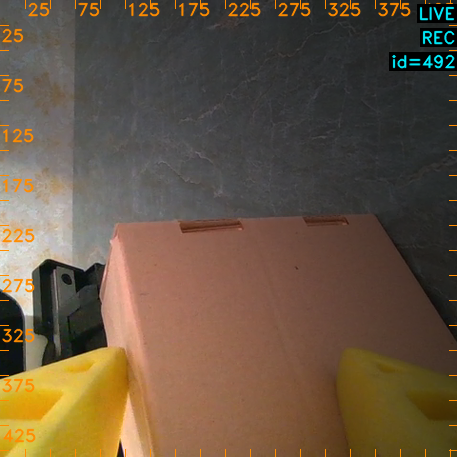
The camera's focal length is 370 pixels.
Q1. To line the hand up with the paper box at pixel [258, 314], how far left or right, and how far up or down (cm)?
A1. 0.6 centimeters to the right and 1.0 centimeters up to line up with the paper box at pixel [258, 314].

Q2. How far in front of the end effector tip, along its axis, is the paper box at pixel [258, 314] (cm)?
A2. The paper box at pixel [258, 314] is 0.8 centimeters ahead.

